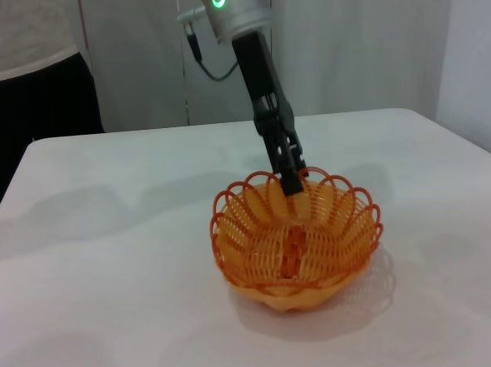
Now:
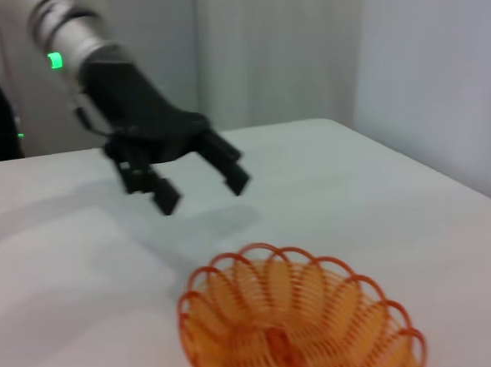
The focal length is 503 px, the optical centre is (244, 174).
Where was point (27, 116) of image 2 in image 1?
[103, 90]
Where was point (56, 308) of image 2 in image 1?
[114, 291]
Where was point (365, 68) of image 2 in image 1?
[455, 58]
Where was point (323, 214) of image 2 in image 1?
[397, 215]
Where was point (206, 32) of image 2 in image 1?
[283, 13]
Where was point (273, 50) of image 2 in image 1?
[352, 34]
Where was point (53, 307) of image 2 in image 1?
[112, 290]
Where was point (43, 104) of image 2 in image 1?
[119, 80]
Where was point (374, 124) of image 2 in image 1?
[460, 120]
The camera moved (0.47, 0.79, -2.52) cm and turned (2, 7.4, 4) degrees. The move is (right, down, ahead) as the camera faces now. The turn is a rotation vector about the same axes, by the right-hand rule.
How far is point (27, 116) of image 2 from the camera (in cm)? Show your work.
Same point in image 1: (103, 90)
Lens distortion: small
Corrected for the turn = (103, 90) rotated by (-2, -7.4, -4) degrees = (26, 117)
Parallax in x = 26 − 27 = -1 px, too small to triangulate
Depth ≈ 165.3 cm
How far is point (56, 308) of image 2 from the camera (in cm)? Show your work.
Same point in image 1: (114, 291)
Lens distortion: small
Corrected for the turn = (114, 291) rotated by (-2, -7.4, -4) degrees = (50, 327)
Parallax in y = 327 − 308 = 19 px
Pixels from centre = 327 − 174 = 153 px
Depth = (focal length × move down − pixels from centre × move ahead) / parallax = (503 × 0.79 − 153 × (-2.52)) / 19 = (397.37 − (-385.56)) / 19 = 782.93 / 19 = 41.2 cm
